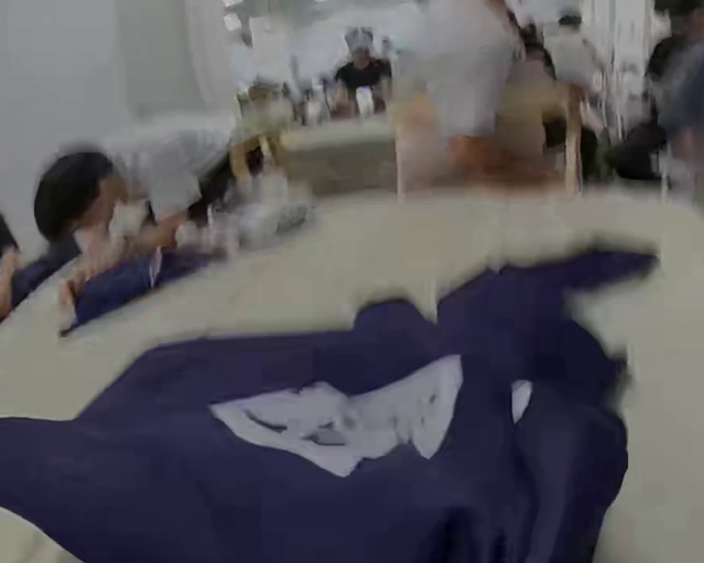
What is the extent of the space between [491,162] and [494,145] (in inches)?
1.72

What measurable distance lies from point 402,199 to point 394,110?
1.086ft

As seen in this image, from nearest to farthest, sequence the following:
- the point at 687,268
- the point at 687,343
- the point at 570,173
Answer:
the point at 687,343, the point at 687,268, the point at 570,173

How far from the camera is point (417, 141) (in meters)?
1.180

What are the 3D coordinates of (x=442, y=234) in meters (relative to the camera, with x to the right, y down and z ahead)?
(0.149, -0.080, 0.758)

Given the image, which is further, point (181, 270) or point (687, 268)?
point (181, 270)

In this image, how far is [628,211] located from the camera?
0.735 meters

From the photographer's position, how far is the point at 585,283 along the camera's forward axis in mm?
518

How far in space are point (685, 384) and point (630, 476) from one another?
5.11 inches

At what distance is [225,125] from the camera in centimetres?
152.7

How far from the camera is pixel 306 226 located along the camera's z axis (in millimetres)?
987

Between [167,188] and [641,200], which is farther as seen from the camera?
[167,188]

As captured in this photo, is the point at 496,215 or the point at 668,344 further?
the point at 496,215

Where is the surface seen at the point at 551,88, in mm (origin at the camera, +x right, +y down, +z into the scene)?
(474, -545, 1078)

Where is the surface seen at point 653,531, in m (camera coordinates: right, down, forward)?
(0.192, 0.161, 0.212)

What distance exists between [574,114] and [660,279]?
3.041ft

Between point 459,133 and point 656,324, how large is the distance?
72.7 centimetres

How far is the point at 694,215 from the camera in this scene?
678mm

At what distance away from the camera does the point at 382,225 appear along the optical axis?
0.869 m

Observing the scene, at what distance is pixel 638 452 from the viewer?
0.275m

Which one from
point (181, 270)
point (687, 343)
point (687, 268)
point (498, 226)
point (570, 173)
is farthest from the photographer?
point (570, 173)

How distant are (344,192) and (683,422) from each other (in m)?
2.058

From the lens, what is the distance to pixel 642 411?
0.309 m
